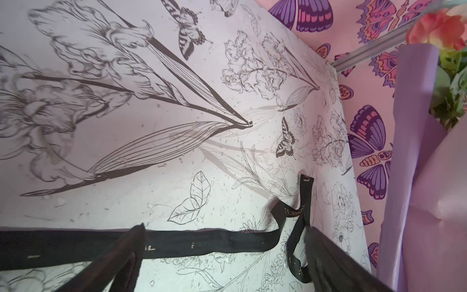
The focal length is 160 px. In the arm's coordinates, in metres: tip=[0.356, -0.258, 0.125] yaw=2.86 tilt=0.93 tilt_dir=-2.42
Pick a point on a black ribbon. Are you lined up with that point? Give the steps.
Black ribbon: pixel (30, 250)
Where the gripper would land if it went straight down: (162, 216)
Error right in the image ≈ -0.097 m
Error up in the image ≈ -0.015 m
Image right, in the arm's axes = (cos(yaw), sin(yaw)) = (cos(2.86), sin(2.86)) = (-0.961, 0.278)
Image up, in the arm's axes = (-sin(yaw), cos(yaw)) = (-0.278, -0.961)
Move = error right × image right + error up × image up = -0.097 × (-0.961, 0.278) + (-0.015) × (-0.278, -0.961) = (0.097, -0.013) m
New position = tip + move = (0.356, -0.258) + (0.097, -0.013) = (0.453, -0.271) m
Distance to move = √(0.097² + (-0.013)²) = 0.098 m
Lined up (within 0.02 m)? 0.098 ≥ 0.02, so no
